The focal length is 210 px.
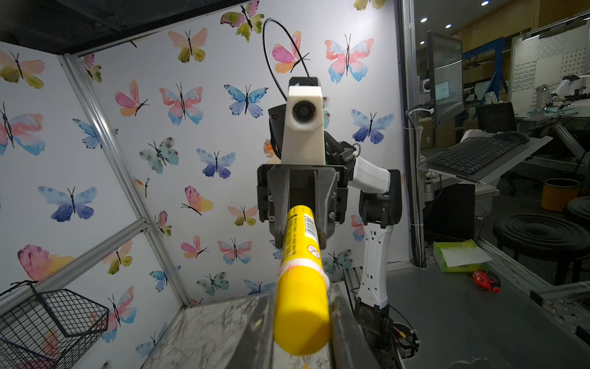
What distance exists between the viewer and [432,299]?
66.6cm

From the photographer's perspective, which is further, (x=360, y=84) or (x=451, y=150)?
(x=451, y=150)

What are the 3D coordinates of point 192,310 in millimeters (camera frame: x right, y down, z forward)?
(-430, 466, 844)

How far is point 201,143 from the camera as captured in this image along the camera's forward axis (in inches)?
28.82

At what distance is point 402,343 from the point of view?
0.56m

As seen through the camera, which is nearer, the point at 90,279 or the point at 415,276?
the point at 90,279

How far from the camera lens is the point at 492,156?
2.105ft

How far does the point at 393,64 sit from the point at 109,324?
1161 millimetres

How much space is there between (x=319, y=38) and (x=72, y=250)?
0.92 meters

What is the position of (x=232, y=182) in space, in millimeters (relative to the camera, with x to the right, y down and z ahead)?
(-245, -21, 777)

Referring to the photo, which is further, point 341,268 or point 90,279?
point 341,268

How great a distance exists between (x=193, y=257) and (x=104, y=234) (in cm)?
31.3

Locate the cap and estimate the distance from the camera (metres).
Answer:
(302, 314), 0.073 metres

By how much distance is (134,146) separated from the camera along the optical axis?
73.7 centimetres

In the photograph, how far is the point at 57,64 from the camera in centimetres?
62.1

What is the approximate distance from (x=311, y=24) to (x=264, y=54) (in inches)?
6.44

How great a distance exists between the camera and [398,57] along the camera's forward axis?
64.2 cm

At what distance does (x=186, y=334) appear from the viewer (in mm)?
743
